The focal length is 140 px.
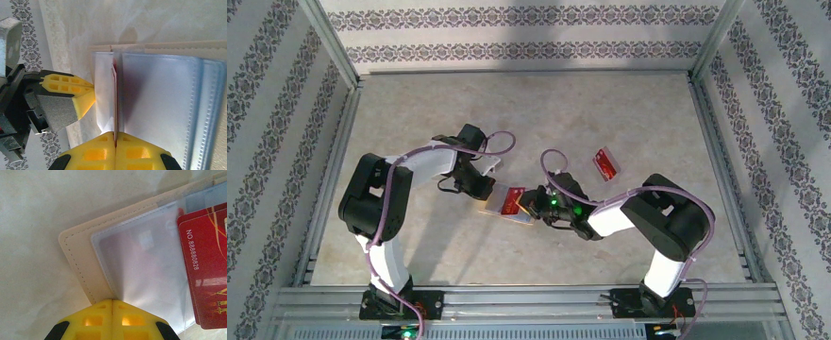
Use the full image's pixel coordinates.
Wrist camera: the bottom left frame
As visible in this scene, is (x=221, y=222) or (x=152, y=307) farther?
(x=152, y=307)

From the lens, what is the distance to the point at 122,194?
79 mm

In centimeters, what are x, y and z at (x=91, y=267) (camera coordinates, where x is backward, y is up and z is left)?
(-8.4, -0.7, 1.2)

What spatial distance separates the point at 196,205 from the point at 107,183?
0.061 metres

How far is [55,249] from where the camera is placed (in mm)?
77

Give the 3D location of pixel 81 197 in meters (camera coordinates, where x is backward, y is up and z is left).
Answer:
(-0.073, 0.031, 0.016)

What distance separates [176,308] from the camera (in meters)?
0.112

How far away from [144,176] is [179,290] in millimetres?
84

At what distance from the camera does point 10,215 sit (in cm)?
6.7

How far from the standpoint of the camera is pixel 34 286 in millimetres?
80

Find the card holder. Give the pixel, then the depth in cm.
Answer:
(76, 258), 8.2 cm

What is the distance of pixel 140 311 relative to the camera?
73 mm

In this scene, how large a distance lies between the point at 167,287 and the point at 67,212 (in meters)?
0.084

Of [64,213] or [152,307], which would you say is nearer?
[64,213]

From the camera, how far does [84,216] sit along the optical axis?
0.077 meters

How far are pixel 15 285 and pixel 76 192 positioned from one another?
6.1 cm

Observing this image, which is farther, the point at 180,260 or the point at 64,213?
the point at 180,260

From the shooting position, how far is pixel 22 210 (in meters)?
0.068
